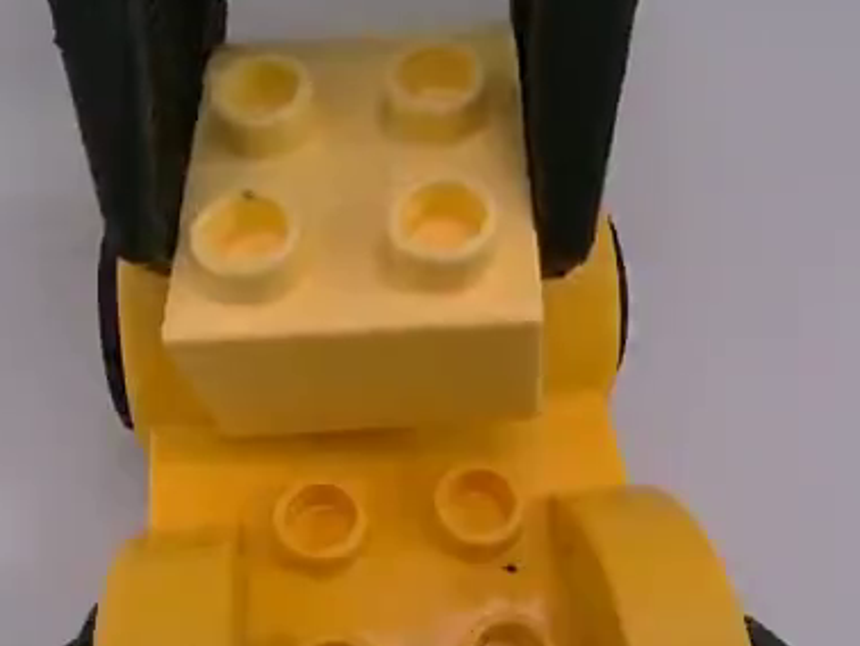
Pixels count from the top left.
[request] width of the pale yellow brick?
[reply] Around 3.1 centimetres, I'd say.
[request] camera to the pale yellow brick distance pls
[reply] The pale yellow brick sits about 7.7 centimetres away.
